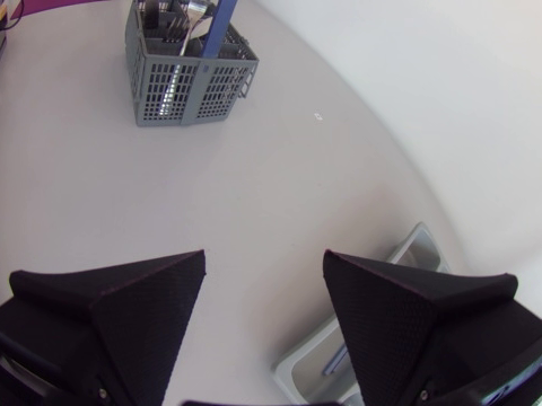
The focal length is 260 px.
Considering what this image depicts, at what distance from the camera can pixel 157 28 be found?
28.8cm

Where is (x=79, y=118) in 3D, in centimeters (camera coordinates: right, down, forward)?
(-26.2, -11.2, 26.5)

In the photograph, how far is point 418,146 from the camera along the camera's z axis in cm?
62.3

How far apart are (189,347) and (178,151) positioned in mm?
238

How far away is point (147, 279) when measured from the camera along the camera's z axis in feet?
0.21

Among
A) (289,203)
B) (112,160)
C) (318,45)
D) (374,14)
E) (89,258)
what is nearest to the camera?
(89,258)

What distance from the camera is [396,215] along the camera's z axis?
18.70 inches

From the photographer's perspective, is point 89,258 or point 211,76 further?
point 211,76

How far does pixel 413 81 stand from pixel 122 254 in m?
0.74

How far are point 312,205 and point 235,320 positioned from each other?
203 millimetres

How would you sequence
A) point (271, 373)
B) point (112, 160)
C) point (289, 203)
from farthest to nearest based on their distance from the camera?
point (289, 203) > point (112, 160) > point (271, 373)

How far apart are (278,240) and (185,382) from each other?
203mm

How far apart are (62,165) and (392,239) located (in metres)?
0.53

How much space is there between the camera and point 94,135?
26.8 cm

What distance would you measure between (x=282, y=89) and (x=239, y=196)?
302mm

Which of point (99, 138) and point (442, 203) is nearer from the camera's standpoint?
point (99, 138)

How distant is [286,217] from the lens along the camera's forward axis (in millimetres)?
348

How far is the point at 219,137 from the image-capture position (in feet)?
1.19

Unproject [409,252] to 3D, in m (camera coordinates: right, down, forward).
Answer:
(0.258, 0.095, 0.426)

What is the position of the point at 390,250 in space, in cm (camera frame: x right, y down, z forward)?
(21.0, 8.7, 41.5)

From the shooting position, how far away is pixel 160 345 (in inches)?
2.78

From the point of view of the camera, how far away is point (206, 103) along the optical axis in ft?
1.06
